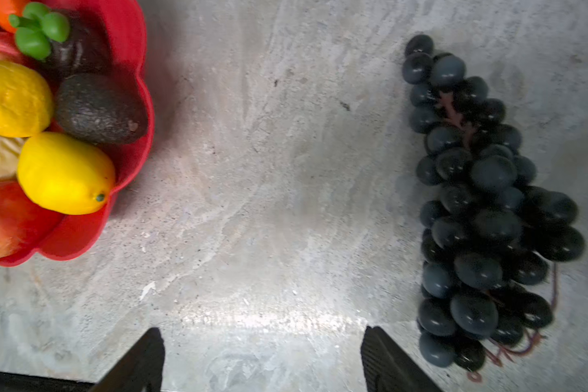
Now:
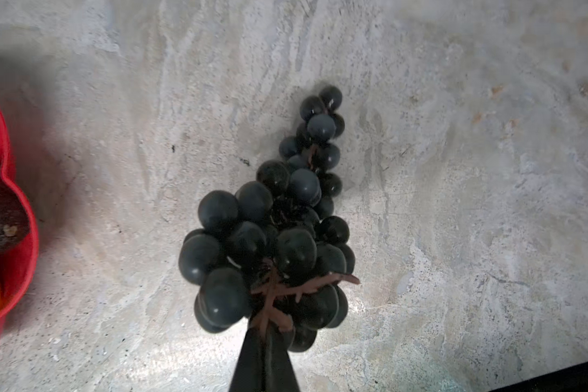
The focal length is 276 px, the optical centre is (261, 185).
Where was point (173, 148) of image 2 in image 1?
[276, 82]
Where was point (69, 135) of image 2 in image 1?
[188, 59]
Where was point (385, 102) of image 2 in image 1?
[534, 59]
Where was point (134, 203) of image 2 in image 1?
[230, 129]
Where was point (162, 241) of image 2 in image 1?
[249, 170]
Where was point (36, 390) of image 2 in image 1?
[124, 271]
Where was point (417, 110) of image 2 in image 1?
[578, 73]
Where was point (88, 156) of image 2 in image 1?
[199, 80]
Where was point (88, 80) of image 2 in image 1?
[212, 11]
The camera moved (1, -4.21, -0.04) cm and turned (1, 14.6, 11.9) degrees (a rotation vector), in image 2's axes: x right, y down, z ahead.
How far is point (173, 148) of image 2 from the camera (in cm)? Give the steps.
Match in image 1: (276, 82)
Lens distortion: small, but non-square pixels can throw off triangulation
Depth ≈ 22.4 cm
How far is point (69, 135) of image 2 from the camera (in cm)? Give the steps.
Match in image 1: (188, 59)
Lens distortion: small, but non-square pixels can throw off triangulation
Depth ≈ 22.6 cm
